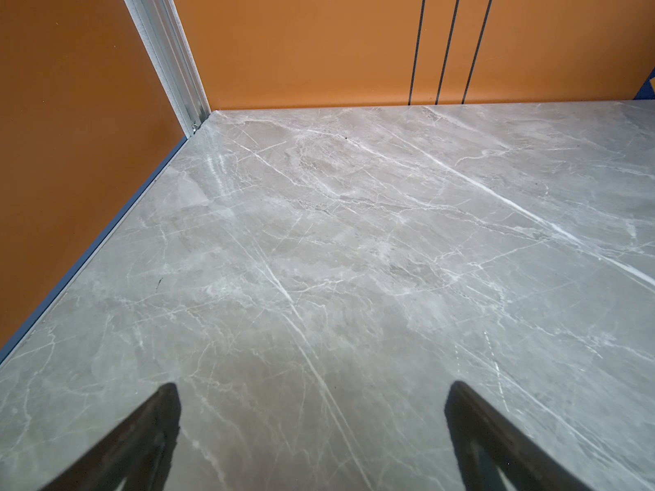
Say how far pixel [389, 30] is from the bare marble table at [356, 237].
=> 0.282 metres
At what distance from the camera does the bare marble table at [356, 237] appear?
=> It's roughly 0.230 metres from the lens.
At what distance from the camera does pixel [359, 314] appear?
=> It's roughly 0.187 metres from the lens.
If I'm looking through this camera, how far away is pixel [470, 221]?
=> Close to 0.233 metres.
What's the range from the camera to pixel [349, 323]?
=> I'd say 0.183 metres.
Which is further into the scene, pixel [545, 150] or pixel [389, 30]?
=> pixel [389, 30]
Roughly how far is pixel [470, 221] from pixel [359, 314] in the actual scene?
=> It comes to 0.124 metres.
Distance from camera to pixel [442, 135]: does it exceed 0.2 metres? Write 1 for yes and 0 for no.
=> 1
